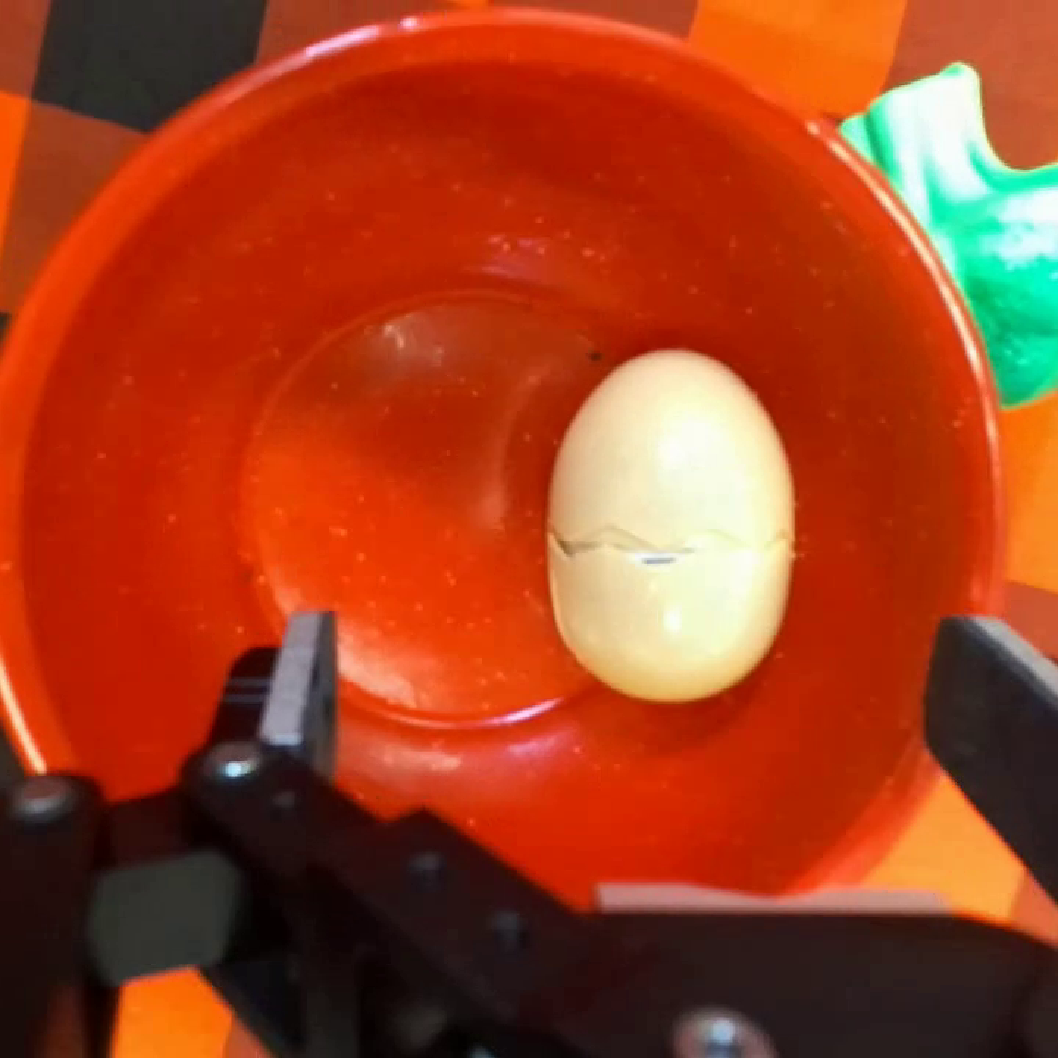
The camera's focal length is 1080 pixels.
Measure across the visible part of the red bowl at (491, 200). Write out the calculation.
Actual span ≈ 15.2 cm
Edges: (12, 328), (995, 553)
Span in pixels = √((995 − 12)² + (553 − 328)²) = 1008 px
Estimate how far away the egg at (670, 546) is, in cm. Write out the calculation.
Actual span ≈ 6.4 cm
Edges: (670, 350), (670, 701)
Span in pixels = 701 − 350 = 351 px
Depth = focal length × actual span ÷ span in pixels = 1080 × 6.4 ÷ 351 = 19.7 cm
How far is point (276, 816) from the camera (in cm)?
10.7
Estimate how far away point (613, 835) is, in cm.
19.9
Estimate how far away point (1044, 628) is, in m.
0.226
